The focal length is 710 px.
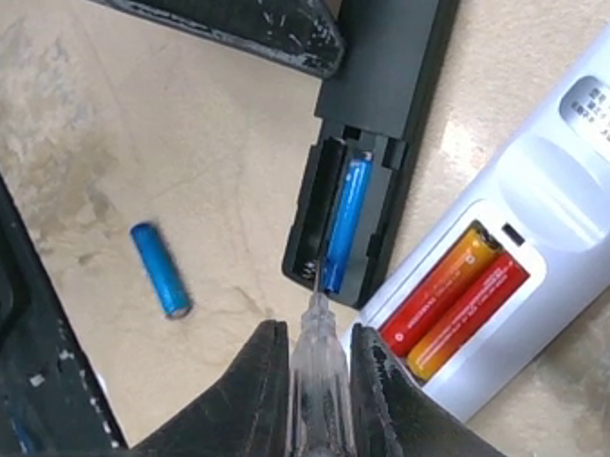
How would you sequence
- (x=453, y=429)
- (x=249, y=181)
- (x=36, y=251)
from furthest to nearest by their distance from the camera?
1. (x=36, y=251)
2. (x=249, y=181)
3. (x=453, y=429)

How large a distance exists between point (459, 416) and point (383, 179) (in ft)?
0.239

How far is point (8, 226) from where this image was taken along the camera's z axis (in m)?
0.377

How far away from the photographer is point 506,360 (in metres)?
0.185

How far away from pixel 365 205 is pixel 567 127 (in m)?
0.070

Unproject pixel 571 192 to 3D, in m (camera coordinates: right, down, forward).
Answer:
(0.064, -0.009, 0.169)

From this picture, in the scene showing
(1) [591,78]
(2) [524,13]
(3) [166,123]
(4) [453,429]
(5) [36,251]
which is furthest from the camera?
(5) [36,251]

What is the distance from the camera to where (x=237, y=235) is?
27.2 cm

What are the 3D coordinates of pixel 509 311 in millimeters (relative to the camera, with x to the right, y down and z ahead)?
(52, 21, 179)

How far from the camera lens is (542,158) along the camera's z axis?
0.174 metres

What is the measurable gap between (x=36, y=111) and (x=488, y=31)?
0.249 meters

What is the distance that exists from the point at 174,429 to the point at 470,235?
117 mm

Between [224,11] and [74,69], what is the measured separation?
164mm

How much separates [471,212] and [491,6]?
64 millimetres

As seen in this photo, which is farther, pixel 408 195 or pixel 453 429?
pixel 408 195

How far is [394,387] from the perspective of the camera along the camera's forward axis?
0.104 meters

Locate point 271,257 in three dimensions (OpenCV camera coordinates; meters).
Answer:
(-0.012, 0.011, 0.260)

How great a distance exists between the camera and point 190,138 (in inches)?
11.45

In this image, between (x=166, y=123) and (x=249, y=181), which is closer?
(x=249, y=181)

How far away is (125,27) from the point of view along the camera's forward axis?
32.2 cm

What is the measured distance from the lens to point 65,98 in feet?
1.154

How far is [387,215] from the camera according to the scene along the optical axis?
21.8 cm

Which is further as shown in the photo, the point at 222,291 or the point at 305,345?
the point at 222,291
